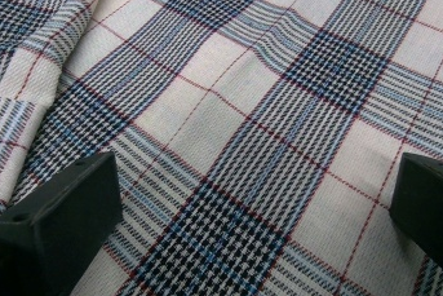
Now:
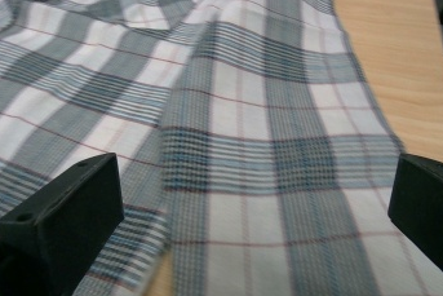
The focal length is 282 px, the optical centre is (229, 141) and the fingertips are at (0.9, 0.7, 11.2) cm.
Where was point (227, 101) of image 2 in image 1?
out of view
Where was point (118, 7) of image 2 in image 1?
out of view
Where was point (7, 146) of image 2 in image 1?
[197, 144]
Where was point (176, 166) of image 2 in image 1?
out of view
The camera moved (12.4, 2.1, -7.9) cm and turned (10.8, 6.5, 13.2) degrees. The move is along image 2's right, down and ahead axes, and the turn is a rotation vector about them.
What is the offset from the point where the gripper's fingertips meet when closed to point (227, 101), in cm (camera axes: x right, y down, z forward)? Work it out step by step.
In image 1: out of view, so can't triangulate
Estimated depth ≈ 18.2 cm
Right of the camera = (x - centre x) × depth / focal length = (227 - 229) × 18.2 / 282 = -0.1 cm
Down from the camera = (y - centre y) × depth / focal length = (101 - 141) × 18.2 / 282 = -2.6 cm
From the fingertips = (right, down, depth) - fingertips = (-0.1, -2.6, 18.2) - (0.9, 0.7, 11.2) = (-1.0, -3.3, 7.0) cm
Would closing now pinch that exact spot? no
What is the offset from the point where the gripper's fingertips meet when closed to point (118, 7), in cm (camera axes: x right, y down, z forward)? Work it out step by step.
In image 1: out of view, so can't triangulate
Estimated depth ≈ 28.1 cm
Right of the camera ≈ -11.2 cm
Down from the camera ≈ -13.6 cm
From the fingertips = (right, down, depth) - fingertips = (-11.2, -13.6, 28.1) - (0.9, 0.7, 11.2) = (-12.1, -14.3, 16.9) cm
Would closing now pinch that exact spot? no
